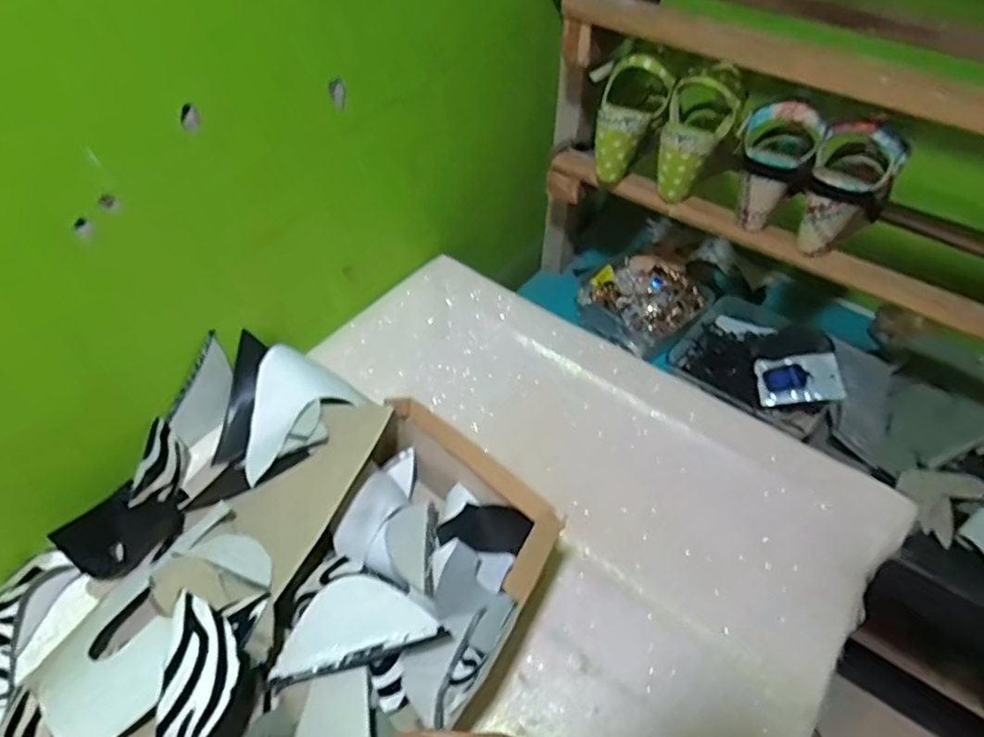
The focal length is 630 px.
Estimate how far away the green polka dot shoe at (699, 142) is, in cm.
73.5
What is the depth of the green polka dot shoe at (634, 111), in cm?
75.6
